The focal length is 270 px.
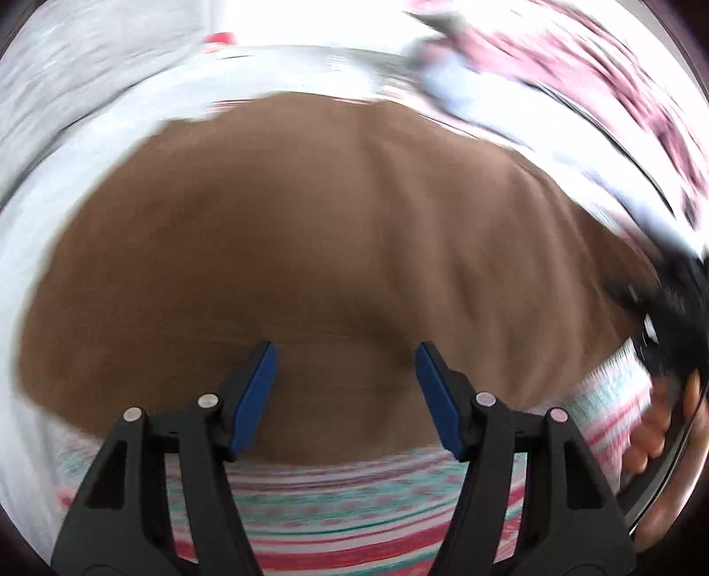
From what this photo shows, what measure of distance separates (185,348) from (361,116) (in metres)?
0.28

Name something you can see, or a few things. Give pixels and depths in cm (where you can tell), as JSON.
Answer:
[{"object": "patterned bed cover", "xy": [355, 501]}, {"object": "large brown knitted garment", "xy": [333, 222], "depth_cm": 18.4}]

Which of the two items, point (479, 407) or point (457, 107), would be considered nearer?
point (479, 407)

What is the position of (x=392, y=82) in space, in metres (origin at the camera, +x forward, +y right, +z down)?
(0.441, 0.098, -0.403)

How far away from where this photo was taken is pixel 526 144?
380 mm

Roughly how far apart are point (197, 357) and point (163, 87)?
786 millimetres

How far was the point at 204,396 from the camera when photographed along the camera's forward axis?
72mm

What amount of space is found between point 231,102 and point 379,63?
63.1 cm

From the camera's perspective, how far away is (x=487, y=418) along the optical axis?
6.4cm

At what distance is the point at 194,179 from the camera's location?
7.56 inches

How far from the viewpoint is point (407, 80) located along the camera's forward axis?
0.42 meters

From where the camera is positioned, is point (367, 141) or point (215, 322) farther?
point (367, 141)

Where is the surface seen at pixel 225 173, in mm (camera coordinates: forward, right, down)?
(195, -97, -87)

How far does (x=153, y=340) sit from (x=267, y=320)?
2.96 inches

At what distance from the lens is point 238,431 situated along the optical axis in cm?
6.5

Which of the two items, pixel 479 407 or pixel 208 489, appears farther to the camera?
pixel 479 407

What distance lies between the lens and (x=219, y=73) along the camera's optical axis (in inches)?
21.39

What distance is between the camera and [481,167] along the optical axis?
10.24 inches
